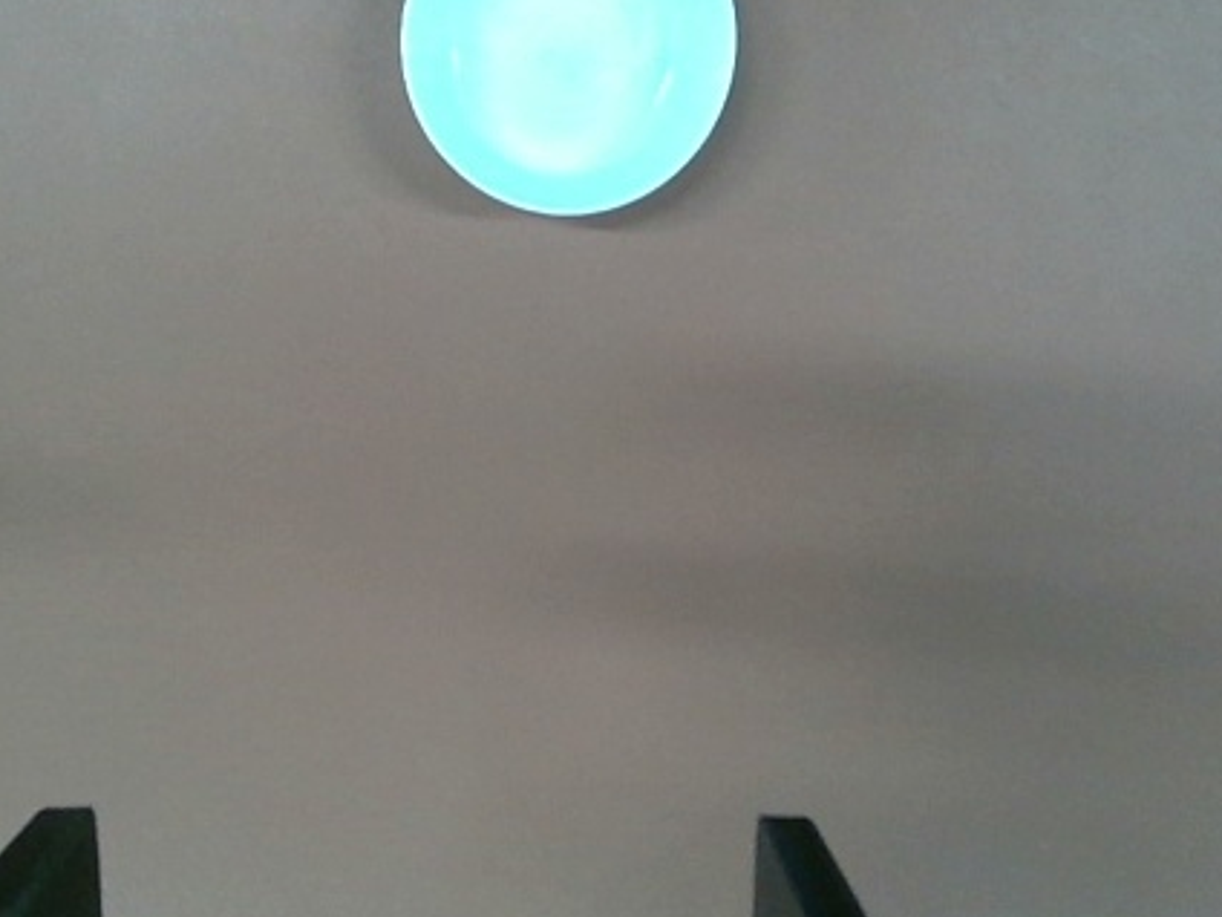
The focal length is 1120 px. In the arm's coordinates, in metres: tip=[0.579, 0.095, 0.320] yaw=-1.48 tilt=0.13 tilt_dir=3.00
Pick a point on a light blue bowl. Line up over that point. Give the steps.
Light blue bowl: pixel (572, 4)
Where the gripper would land: (500, 397)
Gap right in the image ≈ 0.029 m
Gap up in the image ≈ 0.156 m
Image right, in the arm's axes = (cos(yaw), sin(yaw)) = (cos(-1.48), sin(-1.48)) = (0.091, -0.996)
Image up, in the arm's axes = (-sin(yaw), cos(yaw)) = (0.996, 0.091)
Move = gap right × image right + gap up × image up = 0.029 × (0.091, -0.996) + 0.156 × (0.996, 0.091) = (0.158, -0.015) m
Goal = tip + move = (0.579, 0.095) + (0.158, -0.015) = (0.737, 0.080) m
Distance to move = √(0.158² + (-0.015)²) = 0.159 m
Already lined up (within 0.02 m)? 0.159 ≥ 0.02, so no
